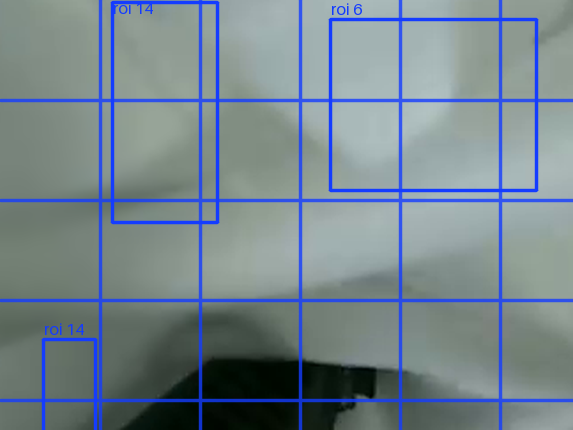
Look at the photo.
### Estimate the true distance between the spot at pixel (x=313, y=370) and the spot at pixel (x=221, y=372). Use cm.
1.4 cm

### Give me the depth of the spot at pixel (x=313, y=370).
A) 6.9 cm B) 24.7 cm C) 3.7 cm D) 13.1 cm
D)

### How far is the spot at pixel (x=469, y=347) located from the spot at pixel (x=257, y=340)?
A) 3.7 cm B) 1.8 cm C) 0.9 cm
A)

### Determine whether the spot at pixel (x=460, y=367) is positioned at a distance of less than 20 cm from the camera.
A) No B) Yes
B)

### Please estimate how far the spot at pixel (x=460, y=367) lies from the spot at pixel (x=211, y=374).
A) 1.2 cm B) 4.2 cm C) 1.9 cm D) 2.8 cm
B)

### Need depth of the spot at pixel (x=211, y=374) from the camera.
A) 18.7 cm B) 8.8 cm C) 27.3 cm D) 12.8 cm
D)

